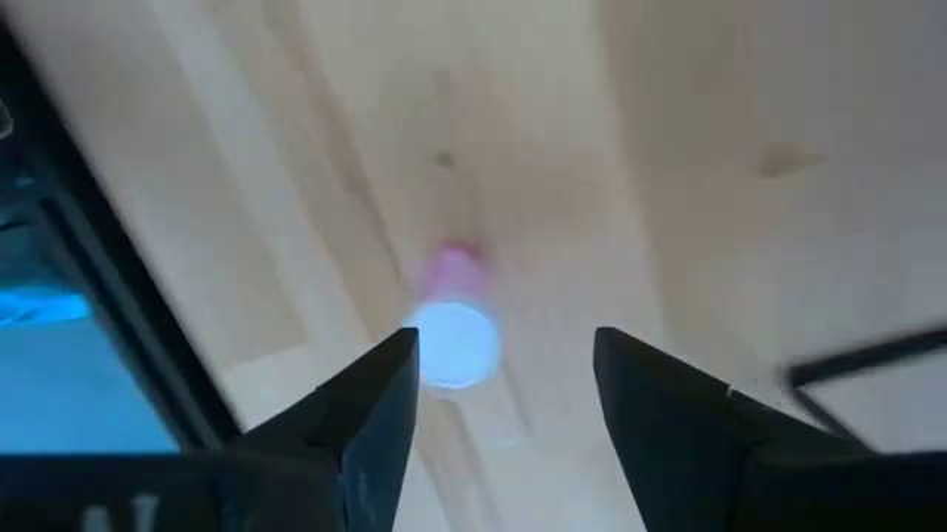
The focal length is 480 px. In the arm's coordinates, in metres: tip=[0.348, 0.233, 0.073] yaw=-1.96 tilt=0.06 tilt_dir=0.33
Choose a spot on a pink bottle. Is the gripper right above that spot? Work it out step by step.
Pink bottle: at (455, 333)
Going straight down, the gripper lands at: (508, 249)
Offset right in the picture ≈ -0.016 m
Offset up in the picture ≈ -0.006 m
Picture right, in the arm's axes = (cos(yaw), sin(yaw)) = (cos(-1.96), sin(-1.96)) = (-0.379, -0.925)
Picture up, in the arm's axes = (-sin(yaw), cos(yaw)) = (0.925, -0.379)
Move = offset right × picture right + offset up × picture up = -0.016 × (-0.379, -0.925) + (-0.006) × (0.925, -0.379) = (0.001, 0.017) m
Target = tip + move = (0.348, 0.233) + (0.001, 0.017) = (0.349, 0.250) m
Distance to move = √(0.001² + 0.017²) = 0.017 m
Lined up (within 0.02 m)? 0.017 < 0.02, so yes
